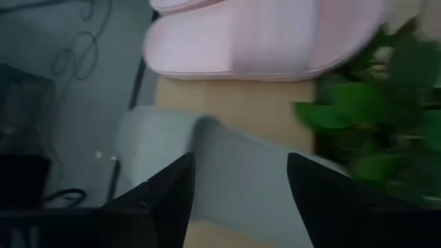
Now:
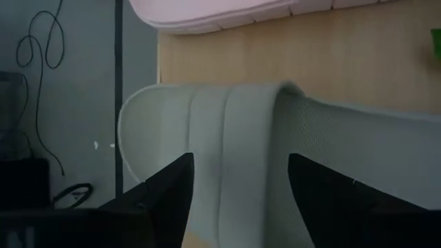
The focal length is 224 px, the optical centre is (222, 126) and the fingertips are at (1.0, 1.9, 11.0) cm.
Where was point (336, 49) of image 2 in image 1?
[253, 104]
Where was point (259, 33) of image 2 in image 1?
[215, 86]
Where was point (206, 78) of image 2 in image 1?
[182, 108]
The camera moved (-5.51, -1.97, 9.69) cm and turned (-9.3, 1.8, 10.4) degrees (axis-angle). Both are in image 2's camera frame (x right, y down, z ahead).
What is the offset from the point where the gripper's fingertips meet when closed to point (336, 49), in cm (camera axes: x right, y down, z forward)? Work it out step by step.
Match in image 1: (253, 104)
Lens distortion: small
Without the rotation = (253, 104) rotated by (9.3, -1.8, -10.4) degrees = (239, 62)
Parallax in x = 239 - 336 = -97 px
Pixels from centre = 239 - 222 = 17 px
Depth = (focal length × move right - pixels from centre × move ahead) / parallax = (224 × (-5.51) - 17 × 9.69) / (-97) = (-1234.24 - 164.73) / (-97) = -1398.97 / (-97) = 14.4 cm
Right of the camera ≈ 7.5 cm
Down from the camera ≈ -5.0 cm
From the fingertips = (right, down, depth) - fingertips = (7.5, -5.0, 14.4) - (1.0, 1.9, 11.0) = (6.5, -6.9, 3.4) cm
Is that point where the fingertips would close? no
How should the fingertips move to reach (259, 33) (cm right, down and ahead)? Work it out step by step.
Match in image 1: (215, 86)
Lens distortion: small
Without the rotation = (215, 86) rotated by (9.3, -1.8, -10.4) degrees = (197, 50)
Parallax in x = 197 - 259 = -62 px
Pixels from centre = 197 - 222 = -25 px
Depth = (focal length × move right - pixels from centre × move ahead) / parallax = (224 × (-5.51) - (-25) × 9.69) / (-62) = (-1234.24 - (-242.25)) / (-62) = -991.99 / (-62) = 16.0 cm
Right of the camera = (x - centre x) × depth / focal length = (259 - 222) × 16.0 / 224 = 2.6 cm
Down from the camera = (y - centre y) × depth / focal length = (33 - 126) × 16.0 / 224 = -6.6 cm
From the fingertips = (right, down, depth) - fingertips = (2.6, -6.6, 16.0) - (1.0, 1.9, 11.0) = (1.6, -8.5, 5.0) cm
Is that point where the fingertips would close? no
